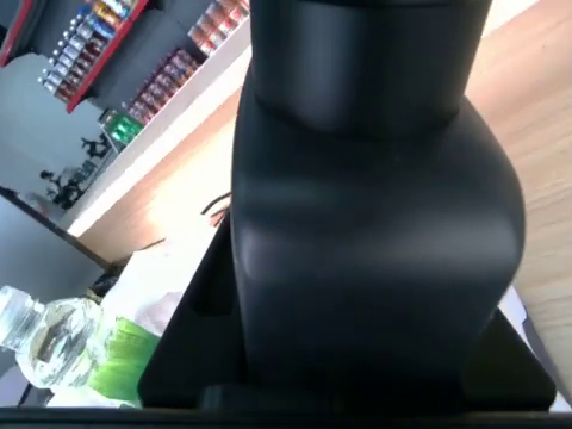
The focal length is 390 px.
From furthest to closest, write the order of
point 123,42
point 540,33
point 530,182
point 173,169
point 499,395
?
point 123,42
point 173,169
point 540,33
point 530,182
point 499,395

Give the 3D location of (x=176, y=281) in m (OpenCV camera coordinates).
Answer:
(-0.111, 0.069, 0.400)

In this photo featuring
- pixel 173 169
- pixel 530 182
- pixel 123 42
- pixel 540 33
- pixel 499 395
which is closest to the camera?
pixel 499 395

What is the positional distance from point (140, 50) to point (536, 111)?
2.043m

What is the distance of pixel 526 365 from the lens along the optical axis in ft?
0.229

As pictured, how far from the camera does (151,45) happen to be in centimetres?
195.0

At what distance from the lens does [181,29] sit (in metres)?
1.897

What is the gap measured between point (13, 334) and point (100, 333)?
5.6cm

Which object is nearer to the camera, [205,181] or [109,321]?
[109,321]

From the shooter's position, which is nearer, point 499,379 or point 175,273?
point 499,379

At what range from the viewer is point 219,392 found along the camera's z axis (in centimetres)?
6.3

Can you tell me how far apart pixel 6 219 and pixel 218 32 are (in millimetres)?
1420

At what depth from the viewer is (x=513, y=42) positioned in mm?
357

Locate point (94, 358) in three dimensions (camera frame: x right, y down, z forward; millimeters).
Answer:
(-141, 106, 288)

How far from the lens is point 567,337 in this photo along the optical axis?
0.686ft

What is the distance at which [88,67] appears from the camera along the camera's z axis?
193.3 centimetres

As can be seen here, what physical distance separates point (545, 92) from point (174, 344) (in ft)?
1.129

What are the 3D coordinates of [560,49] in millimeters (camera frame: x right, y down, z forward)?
(225, -135, 310)

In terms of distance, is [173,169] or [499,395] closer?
[499,395]

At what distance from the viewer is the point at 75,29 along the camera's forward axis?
71.41 inches

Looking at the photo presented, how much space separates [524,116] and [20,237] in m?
0.678

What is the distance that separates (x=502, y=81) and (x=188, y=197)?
503 millimetres

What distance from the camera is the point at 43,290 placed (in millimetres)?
664
